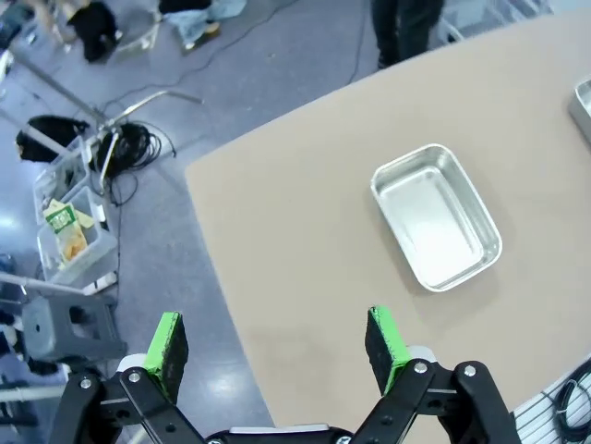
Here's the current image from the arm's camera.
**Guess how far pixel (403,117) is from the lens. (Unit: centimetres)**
around 50.4 cm

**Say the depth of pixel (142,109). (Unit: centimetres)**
around 190.5 cm

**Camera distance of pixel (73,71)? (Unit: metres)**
around 2.296 m

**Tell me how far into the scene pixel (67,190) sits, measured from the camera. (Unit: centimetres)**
around 173.9 cm

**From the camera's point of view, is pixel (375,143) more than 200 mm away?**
yep

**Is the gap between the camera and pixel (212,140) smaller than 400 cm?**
yep

